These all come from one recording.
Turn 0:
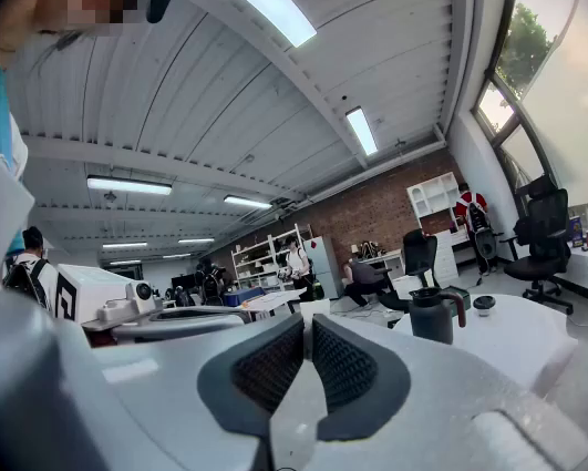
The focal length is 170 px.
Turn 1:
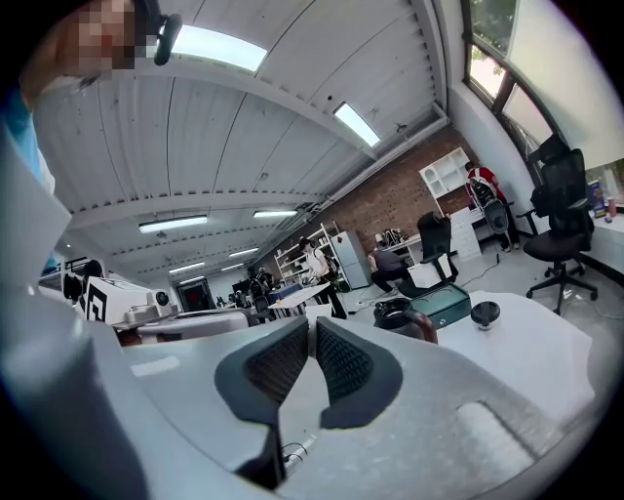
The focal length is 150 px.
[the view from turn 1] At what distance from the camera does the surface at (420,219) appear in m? Looks like 1.50 m.
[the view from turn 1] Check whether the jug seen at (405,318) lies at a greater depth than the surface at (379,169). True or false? false
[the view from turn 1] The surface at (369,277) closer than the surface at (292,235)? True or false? true
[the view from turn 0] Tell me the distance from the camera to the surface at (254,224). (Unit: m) Estimated at 4.97 m.
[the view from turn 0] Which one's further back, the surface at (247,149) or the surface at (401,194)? The surface at (401,194) is further.
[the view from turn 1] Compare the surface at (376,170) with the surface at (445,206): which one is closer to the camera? The surface at (445,206).
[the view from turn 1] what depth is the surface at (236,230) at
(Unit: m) Approximately 4.14 m.
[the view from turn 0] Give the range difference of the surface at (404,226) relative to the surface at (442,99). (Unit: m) 1.53 m more distance.
